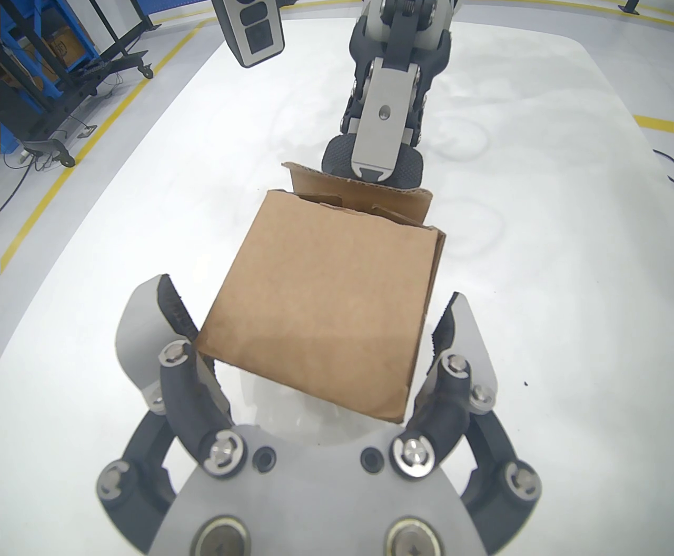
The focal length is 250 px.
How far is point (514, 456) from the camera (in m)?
0.069
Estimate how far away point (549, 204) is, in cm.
20.9
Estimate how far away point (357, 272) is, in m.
0.105
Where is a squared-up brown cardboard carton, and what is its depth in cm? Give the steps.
Position in the image: (321, 304)
Opposite edges: (232, 264), (426, 310)
Apparent size = √((426 - 232)² + (310 - 264)²) = 199 px
Actual size ≈ 8.2 cm
Distance from the camera = focal length · actual size / apparent size = 250 · 8.2 / 199 = 10.3 cm
